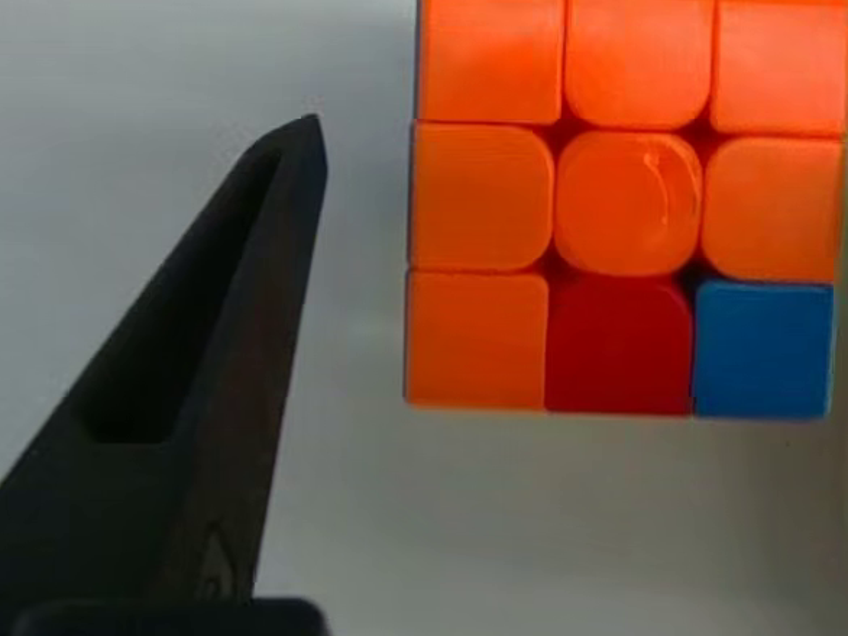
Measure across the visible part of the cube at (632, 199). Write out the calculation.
Real size ≈ 5.7 cm
Opposite edges: (409, 189), (841, 210)
Size in pixels = √((841 - 409)² + (210 - 189)²) = 433 px
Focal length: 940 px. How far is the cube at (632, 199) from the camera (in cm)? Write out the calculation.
Depth = focal length · real size / size in pixels = 940 · 5.7 / 433 = 12.4 cm
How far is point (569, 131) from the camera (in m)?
0.121
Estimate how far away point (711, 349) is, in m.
0.123
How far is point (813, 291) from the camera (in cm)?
12.3
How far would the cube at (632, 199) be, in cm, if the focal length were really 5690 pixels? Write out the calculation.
Depth = focal length · real size / size in pixels = 5690 · 5.7 / 433 = 74.9 cm
